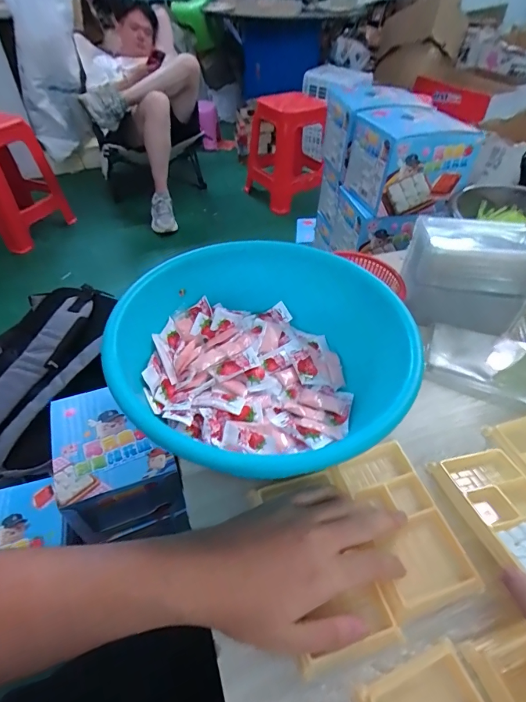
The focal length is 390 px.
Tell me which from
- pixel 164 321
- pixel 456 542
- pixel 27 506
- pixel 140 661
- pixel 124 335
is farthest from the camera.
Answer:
pixel 27 506

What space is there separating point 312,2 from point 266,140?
0.58 meters

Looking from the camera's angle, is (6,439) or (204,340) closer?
(204,340)

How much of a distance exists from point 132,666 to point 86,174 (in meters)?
2.09

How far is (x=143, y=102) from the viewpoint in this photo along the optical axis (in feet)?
4.52

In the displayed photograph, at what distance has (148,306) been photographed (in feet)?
1.35

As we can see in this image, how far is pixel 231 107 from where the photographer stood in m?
2.19

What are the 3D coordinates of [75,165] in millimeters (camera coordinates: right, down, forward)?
(-932, -918, 1928)

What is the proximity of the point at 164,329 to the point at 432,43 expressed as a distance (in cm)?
254.8

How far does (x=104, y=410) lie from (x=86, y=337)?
1.166ft

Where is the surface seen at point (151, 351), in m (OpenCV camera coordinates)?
(-0.119, 0.000, 0.416)

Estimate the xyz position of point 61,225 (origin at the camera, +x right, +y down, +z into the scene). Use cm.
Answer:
(-93.5, -58.3, 180.1)

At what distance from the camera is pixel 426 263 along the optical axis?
18.10 inches

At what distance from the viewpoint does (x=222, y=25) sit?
1.66 m

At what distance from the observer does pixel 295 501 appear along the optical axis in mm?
314

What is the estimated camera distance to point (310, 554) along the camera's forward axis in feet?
0.90

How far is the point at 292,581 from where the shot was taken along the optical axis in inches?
10.41

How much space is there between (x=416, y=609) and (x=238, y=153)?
2.15m

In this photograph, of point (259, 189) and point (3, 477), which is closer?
point (3, 477)

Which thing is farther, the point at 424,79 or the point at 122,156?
the point at 424,79

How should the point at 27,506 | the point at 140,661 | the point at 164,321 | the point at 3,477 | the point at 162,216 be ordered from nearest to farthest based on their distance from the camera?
1. the point at 164,321
2. the point at 140,661
3. the point at 27,506
4. the point at 3,477
5. the point at 162,216

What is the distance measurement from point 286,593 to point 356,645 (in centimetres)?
6.6

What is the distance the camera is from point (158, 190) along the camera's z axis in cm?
156.6
